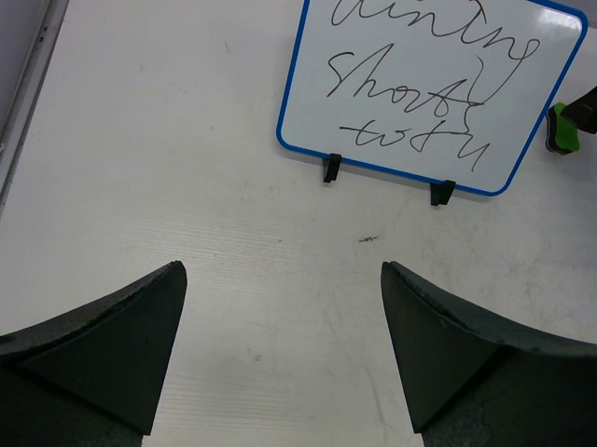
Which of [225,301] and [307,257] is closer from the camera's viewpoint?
[225,301]

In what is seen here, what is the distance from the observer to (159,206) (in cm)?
40.7

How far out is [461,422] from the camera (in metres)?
0.079

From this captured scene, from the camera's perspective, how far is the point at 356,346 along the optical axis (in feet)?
1.353

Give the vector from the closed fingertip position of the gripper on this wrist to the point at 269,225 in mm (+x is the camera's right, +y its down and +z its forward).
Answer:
(-27, -19, 275)

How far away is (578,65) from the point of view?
0.575 meters

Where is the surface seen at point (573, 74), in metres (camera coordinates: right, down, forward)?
(0.433, -0.239, 0.568)

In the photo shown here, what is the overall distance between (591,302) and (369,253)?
31.7 cm

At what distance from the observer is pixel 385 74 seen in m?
0.396

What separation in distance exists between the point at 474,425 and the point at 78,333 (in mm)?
85

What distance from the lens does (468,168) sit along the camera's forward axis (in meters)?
0.445

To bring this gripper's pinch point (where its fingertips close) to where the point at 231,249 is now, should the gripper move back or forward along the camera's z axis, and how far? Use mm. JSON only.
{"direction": "forward", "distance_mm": 262}

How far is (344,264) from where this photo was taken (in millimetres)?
431

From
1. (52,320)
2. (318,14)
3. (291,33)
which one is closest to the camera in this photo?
(52,320)

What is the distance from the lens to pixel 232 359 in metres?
0.385

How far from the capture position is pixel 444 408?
88 millimetres

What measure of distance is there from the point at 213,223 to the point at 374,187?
0.663ft

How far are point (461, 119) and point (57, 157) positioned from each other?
456 mm

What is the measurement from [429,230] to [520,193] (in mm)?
153

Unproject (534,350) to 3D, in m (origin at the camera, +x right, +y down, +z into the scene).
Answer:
(0.040, 0.021, 0.061)

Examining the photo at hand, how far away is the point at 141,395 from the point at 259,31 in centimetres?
48.3

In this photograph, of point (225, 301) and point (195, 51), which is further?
point (195, 51)

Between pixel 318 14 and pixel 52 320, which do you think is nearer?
pixel 52 320

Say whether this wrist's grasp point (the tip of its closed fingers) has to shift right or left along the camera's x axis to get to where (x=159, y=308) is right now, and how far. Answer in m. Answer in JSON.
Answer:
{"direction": "left", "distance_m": 0.040}

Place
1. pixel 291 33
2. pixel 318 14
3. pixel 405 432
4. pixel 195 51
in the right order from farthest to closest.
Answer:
pixel 291 33
pixel 195 51
pixel 405 432
pixel 318 14

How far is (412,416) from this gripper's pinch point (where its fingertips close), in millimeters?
69

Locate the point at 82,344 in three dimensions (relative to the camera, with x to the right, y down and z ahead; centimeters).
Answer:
(-4.6, 2.5, 7.7)
